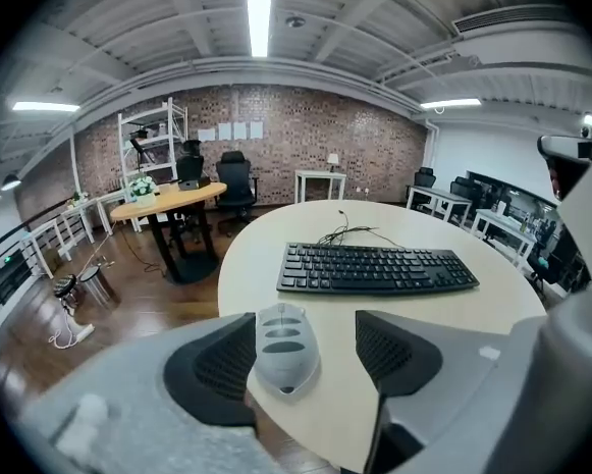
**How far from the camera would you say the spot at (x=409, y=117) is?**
2.61 meters

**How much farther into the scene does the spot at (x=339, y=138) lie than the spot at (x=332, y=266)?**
2.43 meters

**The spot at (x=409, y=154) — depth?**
3.11 meters

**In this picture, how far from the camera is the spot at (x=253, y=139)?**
2.40 meters

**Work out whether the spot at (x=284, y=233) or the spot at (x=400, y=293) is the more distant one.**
The spot at (x=284, y=233)

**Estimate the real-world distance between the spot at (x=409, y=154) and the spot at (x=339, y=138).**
2.11 meters

